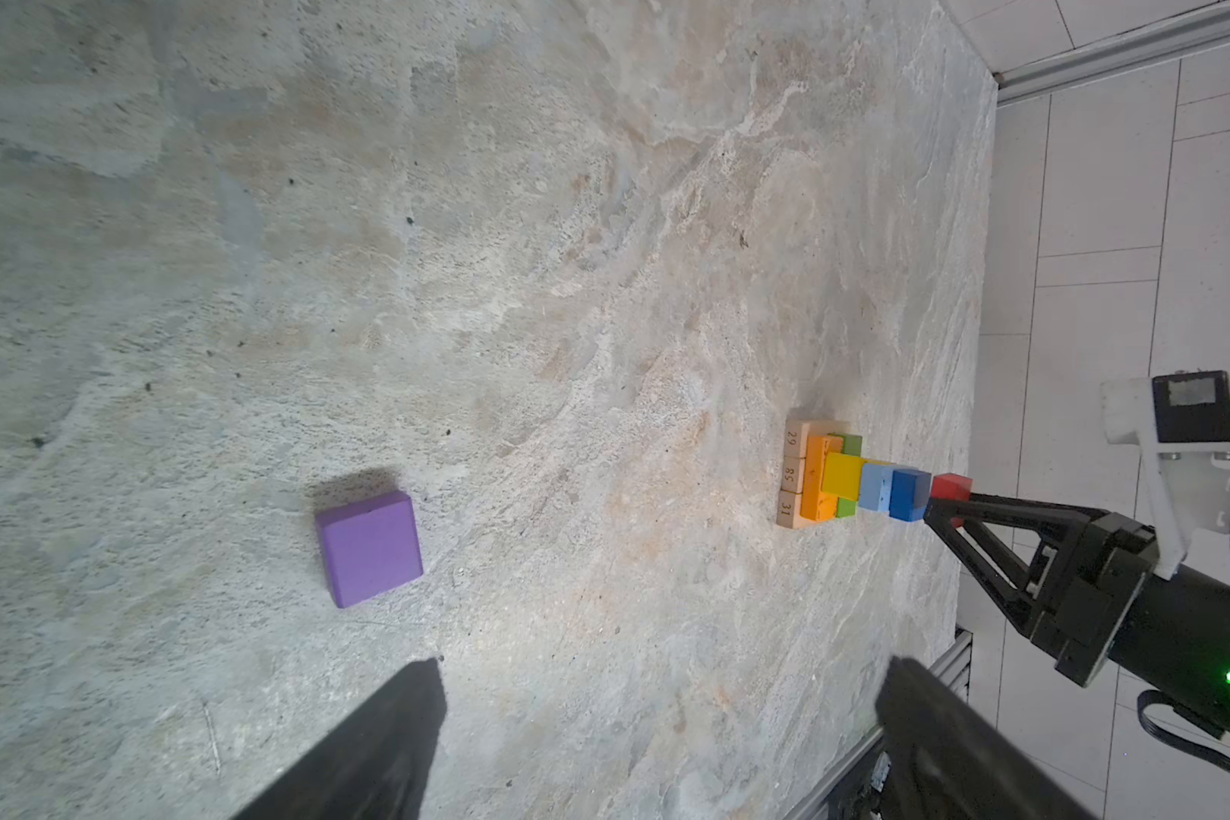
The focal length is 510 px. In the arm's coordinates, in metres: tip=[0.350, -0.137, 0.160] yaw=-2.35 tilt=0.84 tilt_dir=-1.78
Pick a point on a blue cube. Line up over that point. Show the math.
Blue cube: at (908, 483)
Spot straight below the gripper: (408, 525)
Offset right in the image ≈ 0.291 m
Offset up in the image ≈ -0.019 m, ignoring height (the point only appears above the landing spot because of the viewpoint)
Image right, in the arm's axes = (cos(yaw), sin(yaw)) = (cos(-2.35), sin(-2.35)) = (-0.703, -0.711)
Image up, in the arm's axes = (-sin(yaw), cos(yaw)) = (0.711, -0.703)
Move = offset right × image right + offset up × image up = 0.291 × (-0.703, -0.711) + (-0.019) × (0.711, -0.703) = (-0.218, -0.194) m
Target = tip + move = (0.350, -0.137) + (-0.218, -0.194) = (0.132, -0.331) m
Distance to move = √((-0.218)² + (-0.194)²) = 0.292 m
Lined up before moving (within 0.02 m)? 0.292 ≥ 0.02, so no
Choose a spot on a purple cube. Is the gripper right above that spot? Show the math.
Purple cube: at (366, 533)
Spot straight below the gripper: (408, 525)
Offset right in the image ≈ -0.014 m
Offset up in the image ≈ 0.000 m
Image right, in the arm's axes = (cos(yaw), sin(yaw)) = (cos(-2.35), sin(-2.35)) = (-0.703, -0.711)
Image up, in the arm's axes = (-sin(yaw), cos(yaw)) = (0.711, -0.703)
Move = offset right × image right + offset up × image up = -0.014 × (-0.703, -0.711) + 0.000 × (0.711, -0.703) = (0.010, 0.010) m
Target = tip + move = (0.350, -0.137) + (0.010, 0.010) = (0.360, -0.127) m
Distance to move = √(0.010² + 0.010²) = 0.014 m
Lined up (within 0.02 m)? 0.014 < 0.02, so yes
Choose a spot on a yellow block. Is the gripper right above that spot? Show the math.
Yellow block: at (842, 467)
Spot straight below the gripper: (408, 525)
Offset right in the image ≈ 0.279 m
Offset up in the image ≈ -0.014 m, ignoring height (the point only appears above the landing spot because of the viewpoint)
Image right, in the arm's axes = (cos(yaw), sin(yaw)) = (cos(-2.35), sin(-2.35)) = (-0.703, -0.711)
Image up, in the arm's axes = (-sin(yaw), cos(yaw)) = (0.711, -0.703)
Move = offset right × image right + offset up × image up = 0.279 × (-0.703, -0.711) + (-0.014) × (0.711, -0.703) = (-0.206, -0.189) m
Target = tip + move = (0.350, -0.137) + (-0.206, -0.189) = (0.144, -0.326) m
Distance to move = √((-0.206)² + (-0.189)²) = 0.280 m
Lined up (within 0.02 m)? 0.280 ≥ 0.02, so no
